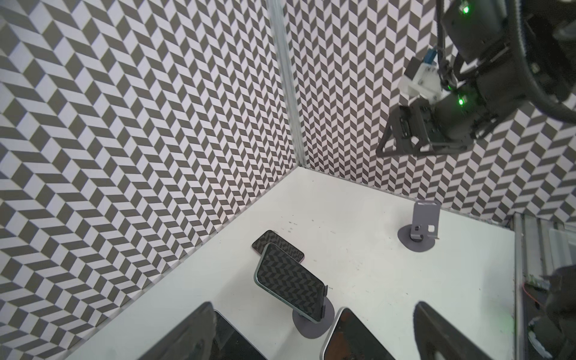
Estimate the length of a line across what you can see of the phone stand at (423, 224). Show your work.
True span ≈ 12.6 cm
Opposite edges: (409, 249), (437, 202)
Span in the image = √((437 - 409)² + (249 - 202)²) = 55 px
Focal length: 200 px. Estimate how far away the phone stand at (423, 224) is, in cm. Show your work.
Depth = focal length · true span / span in the image = 200 · 12.6 / 55 = 45.8 cm
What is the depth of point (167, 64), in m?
0.442
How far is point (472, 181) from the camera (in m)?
0.554
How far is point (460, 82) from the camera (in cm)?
24.6
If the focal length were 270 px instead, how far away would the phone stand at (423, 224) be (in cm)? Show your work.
Depth = focal length · true span / span in the image = 270 · 12.6 / 55 = 61.9 cm
